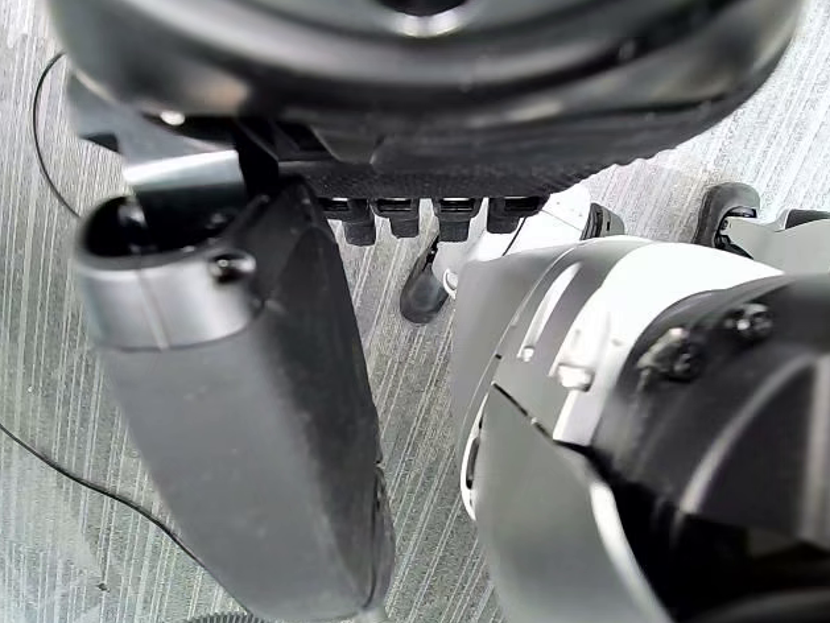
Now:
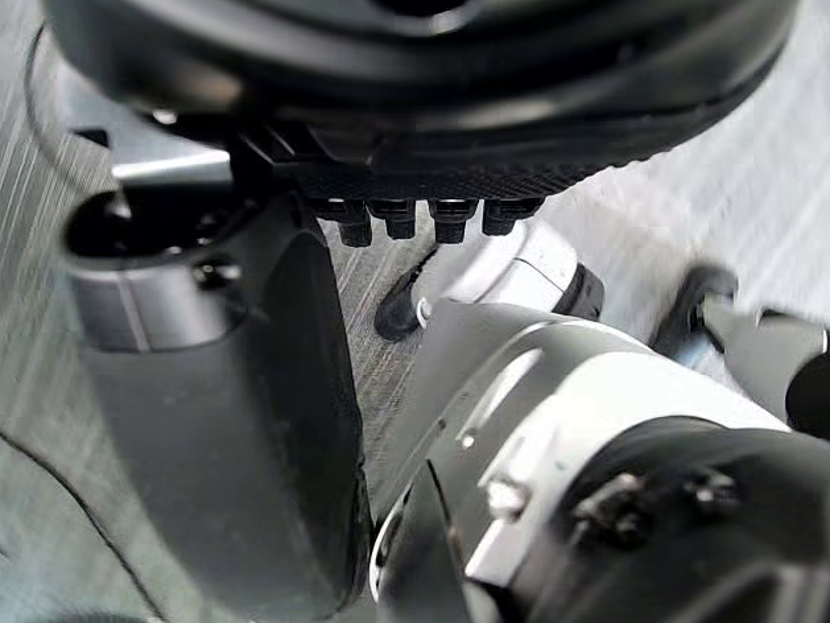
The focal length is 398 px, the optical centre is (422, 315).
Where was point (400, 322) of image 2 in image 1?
[424, 304]
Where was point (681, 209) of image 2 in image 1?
hidden
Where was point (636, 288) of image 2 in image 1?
[655, 225]
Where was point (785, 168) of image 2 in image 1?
[786, 73]
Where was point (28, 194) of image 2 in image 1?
[58, 253]
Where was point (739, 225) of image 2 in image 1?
[749, 140]
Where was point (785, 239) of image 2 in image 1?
[799, 145]
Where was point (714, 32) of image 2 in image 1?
on the gripper
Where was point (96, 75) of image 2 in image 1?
on the gripper
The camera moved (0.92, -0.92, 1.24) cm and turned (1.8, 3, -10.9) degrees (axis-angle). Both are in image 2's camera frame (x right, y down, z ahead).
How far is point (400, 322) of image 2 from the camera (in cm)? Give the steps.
Match in image 1: (424, 304)
Lens distortion: small
Without the rotation = (424, 304) rotated by (-1.8, -3, 10.9) degrees = (404, 315)
Disparity in y = 315 − 322 = -7 px, too small to triangulate
Depth ≈ 57.4 cm
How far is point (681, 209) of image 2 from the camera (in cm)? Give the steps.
Match in image 1: hidden, so can't triangulate
Depth ≈ 54.6 cm
